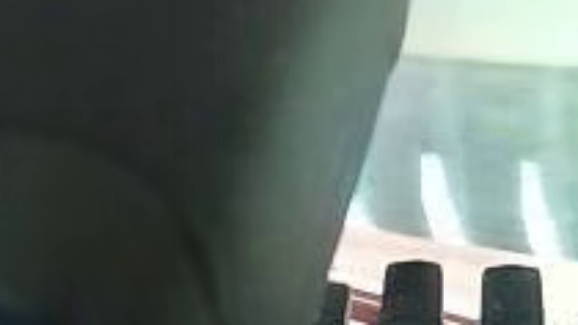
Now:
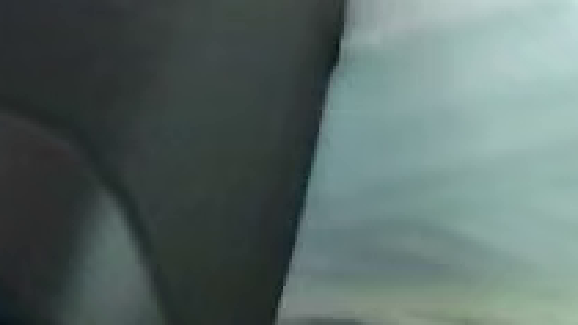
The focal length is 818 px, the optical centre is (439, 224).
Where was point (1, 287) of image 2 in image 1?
on the gripper
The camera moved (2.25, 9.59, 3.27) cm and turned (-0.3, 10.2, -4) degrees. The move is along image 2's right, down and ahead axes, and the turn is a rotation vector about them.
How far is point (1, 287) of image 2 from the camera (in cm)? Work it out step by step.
Match in image 1: it moves with the camera, so can't triangulate
Estimated depth ≈ 4.8 cm
